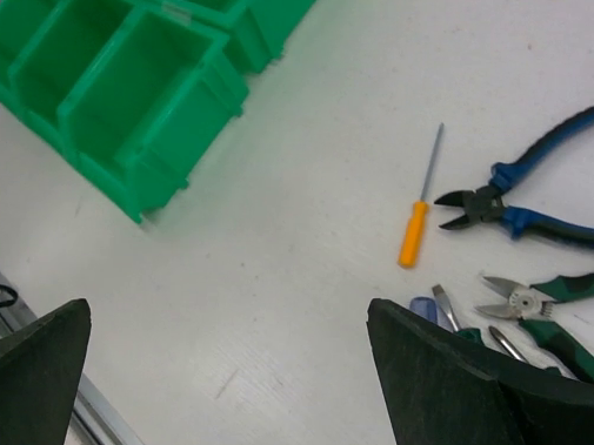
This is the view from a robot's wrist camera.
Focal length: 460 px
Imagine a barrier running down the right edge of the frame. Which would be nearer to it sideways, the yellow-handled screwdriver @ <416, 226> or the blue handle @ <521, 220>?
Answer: the blue handle
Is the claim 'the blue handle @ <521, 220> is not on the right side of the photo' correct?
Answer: no
